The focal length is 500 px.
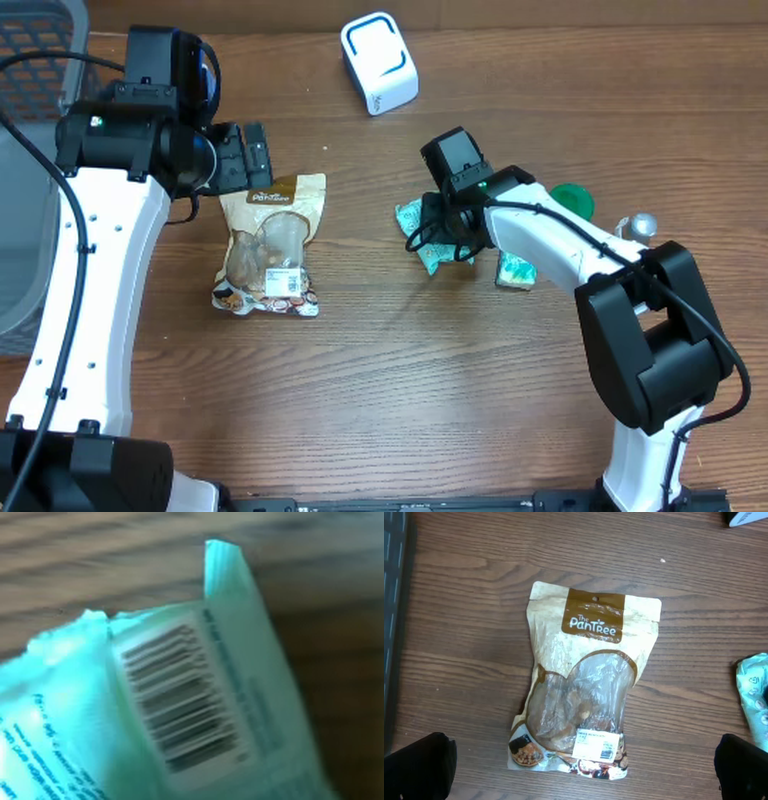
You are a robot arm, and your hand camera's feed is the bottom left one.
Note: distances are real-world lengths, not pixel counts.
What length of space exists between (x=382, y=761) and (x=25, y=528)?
3.72 inches

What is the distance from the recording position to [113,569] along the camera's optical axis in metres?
0.11

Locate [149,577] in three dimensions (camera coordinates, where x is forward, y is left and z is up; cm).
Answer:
(11.2, 0.9, 1.7)

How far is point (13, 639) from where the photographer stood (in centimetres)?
12.1

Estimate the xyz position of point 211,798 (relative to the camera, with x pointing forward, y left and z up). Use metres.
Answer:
(0.086, -0.004, -0.025)

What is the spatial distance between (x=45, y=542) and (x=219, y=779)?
68 mm

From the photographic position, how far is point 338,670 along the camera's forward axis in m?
0.10

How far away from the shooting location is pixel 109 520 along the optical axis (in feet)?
0.37

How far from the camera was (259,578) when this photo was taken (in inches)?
4.11

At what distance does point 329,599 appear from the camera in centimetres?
10.1

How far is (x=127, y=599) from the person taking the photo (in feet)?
0.37

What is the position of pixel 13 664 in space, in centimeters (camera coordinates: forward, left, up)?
(10.4, 3.5, -0.2)

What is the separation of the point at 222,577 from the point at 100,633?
2.5 cm

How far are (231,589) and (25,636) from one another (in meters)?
0.05

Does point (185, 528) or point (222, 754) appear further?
point (185, 528)

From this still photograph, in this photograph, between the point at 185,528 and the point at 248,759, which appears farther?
the point at 185,528

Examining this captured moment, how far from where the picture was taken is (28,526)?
119 mm

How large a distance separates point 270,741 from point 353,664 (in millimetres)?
27

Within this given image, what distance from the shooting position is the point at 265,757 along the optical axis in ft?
0.28

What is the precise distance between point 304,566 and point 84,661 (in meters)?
0.05
